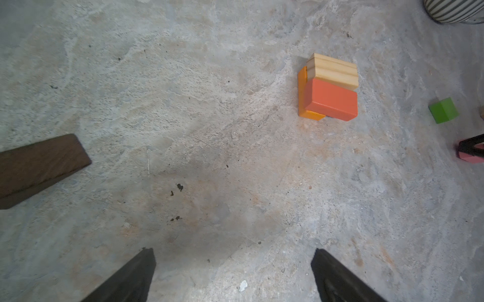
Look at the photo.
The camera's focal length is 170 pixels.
Direction to move the gripper sideways, toward the yellow-orange block at pixel (304, 91): right.
Horizontal direction the orange-red block at pixel (330, 103) must be moved in the image to align with the gripper: left.
